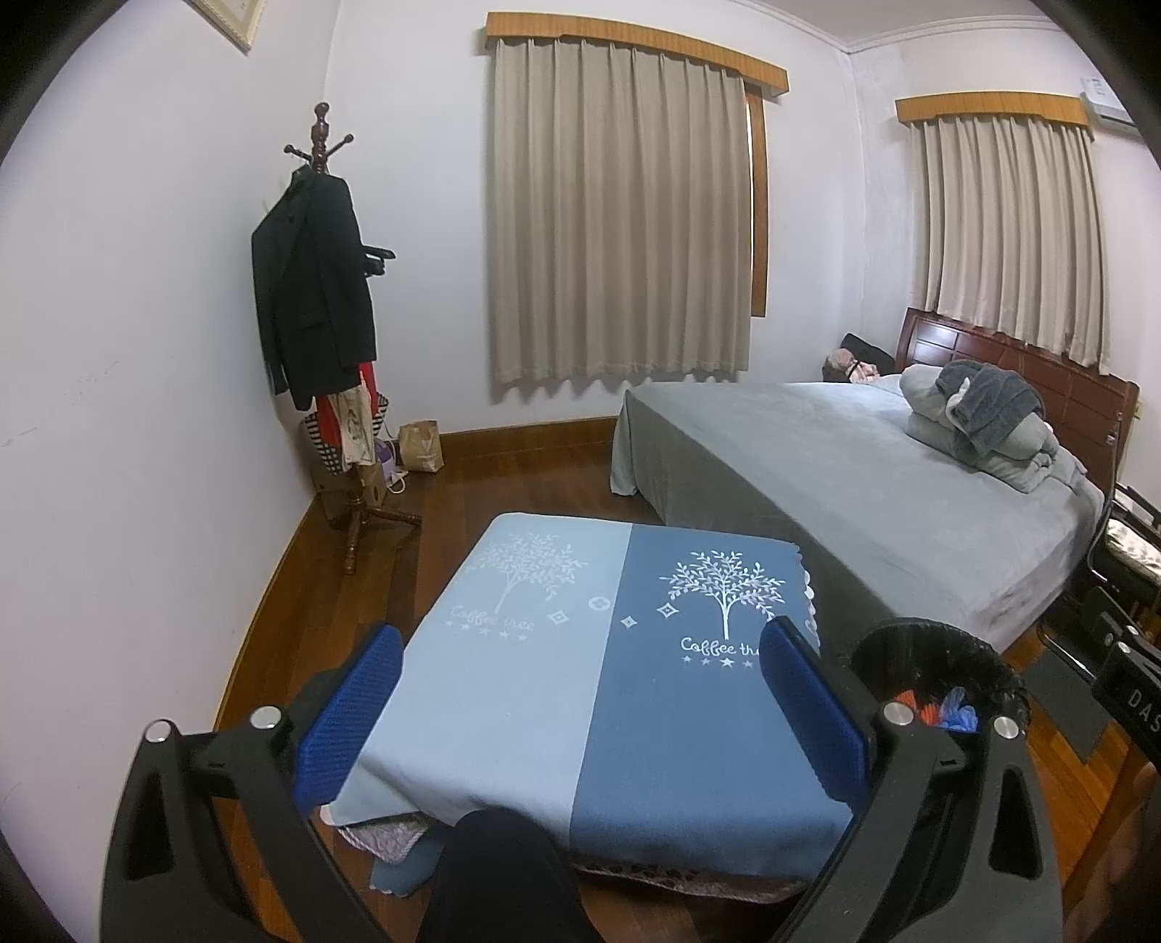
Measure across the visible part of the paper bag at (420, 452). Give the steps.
Physical size ≈ 27.1 cm
Opposite edges: (415, 422), (424, 471)
Size in the image = √((424 - 415)² + (471 - 422)²) = 50 px
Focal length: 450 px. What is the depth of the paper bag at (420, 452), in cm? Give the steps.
Distance from the camera = focal length × physical size / size in the image = 450 × 27.1 / 50 = 243.9 cm
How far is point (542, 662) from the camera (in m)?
0.562
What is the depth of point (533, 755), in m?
0.432
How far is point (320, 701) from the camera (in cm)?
8.0
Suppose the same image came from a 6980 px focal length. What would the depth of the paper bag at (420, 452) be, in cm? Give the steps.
Distance from the camera = focal length × physical size / size in the image = 6980 × 27.1 / 50 = 3783.2 cm
